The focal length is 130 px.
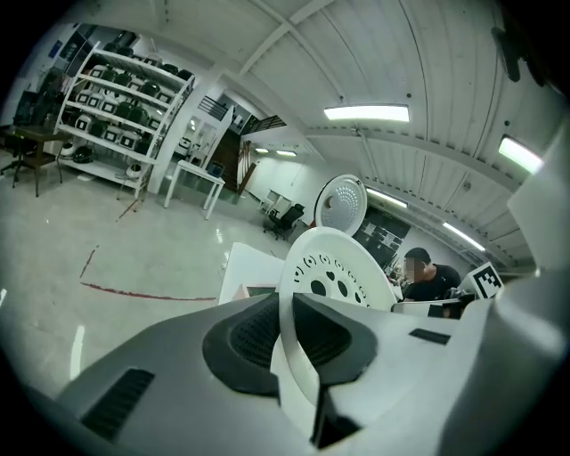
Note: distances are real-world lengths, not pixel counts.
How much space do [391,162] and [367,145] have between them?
0.736 meters

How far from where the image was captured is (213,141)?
364.3 centimetres

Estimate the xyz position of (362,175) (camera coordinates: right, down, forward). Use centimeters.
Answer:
(232.8, -157.1, 361.3)

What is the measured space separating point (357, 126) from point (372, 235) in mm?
3839

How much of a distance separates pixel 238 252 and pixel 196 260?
1.133m

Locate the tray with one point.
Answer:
(335, 266)

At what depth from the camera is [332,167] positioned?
3665mm

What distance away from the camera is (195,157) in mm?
3521

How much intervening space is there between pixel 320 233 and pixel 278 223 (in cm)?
330.9

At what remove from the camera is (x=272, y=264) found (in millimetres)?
595

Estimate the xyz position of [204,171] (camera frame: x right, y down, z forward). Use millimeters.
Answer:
(-1392, -959, 1991)

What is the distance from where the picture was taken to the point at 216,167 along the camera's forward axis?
196.6 centimetres

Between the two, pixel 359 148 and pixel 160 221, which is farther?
pixel 359 148

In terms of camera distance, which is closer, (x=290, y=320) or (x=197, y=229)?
(x=290, y=320)

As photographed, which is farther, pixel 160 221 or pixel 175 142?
pixel 175 142

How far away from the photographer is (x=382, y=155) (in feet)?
7.412

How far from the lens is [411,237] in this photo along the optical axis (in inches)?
139.90

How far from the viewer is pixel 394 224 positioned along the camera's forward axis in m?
3.990
